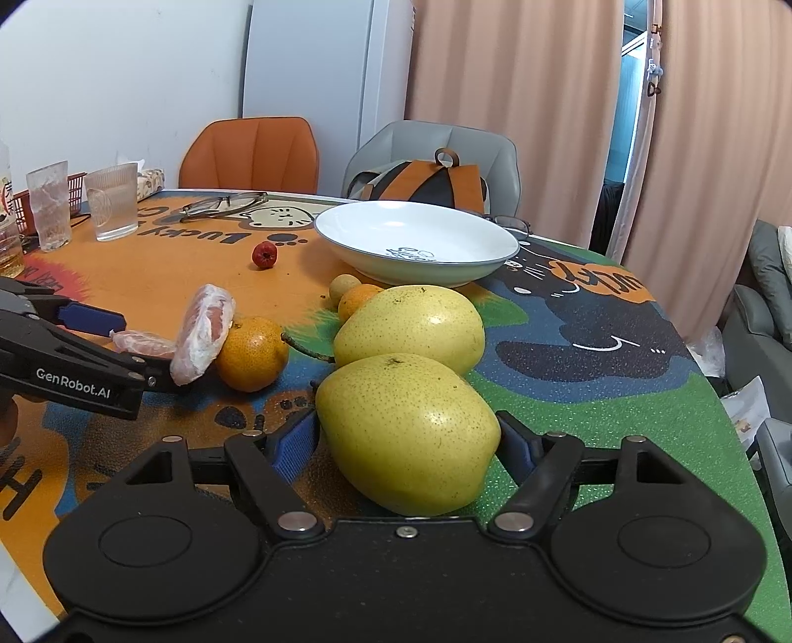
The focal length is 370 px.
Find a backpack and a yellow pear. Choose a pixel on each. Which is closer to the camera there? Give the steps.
Backpack: pixel (458, 186), depth ~ 79.8 cm
Yellow pear: pixel (411, 434), depth ~ 10.9 cm
Compare the depths: 10.9 < 79.8
Closer: yellow pear
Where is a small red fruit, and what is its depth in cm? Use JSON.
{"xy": [265, 253], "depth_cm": 32.4}
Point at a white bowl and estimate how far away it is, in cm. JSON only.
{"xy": [397, 242], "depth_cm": 40.1}
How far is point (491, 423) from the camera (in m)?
0.113
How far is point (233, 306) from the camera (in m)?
0.187
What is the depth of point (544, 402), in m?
0.211
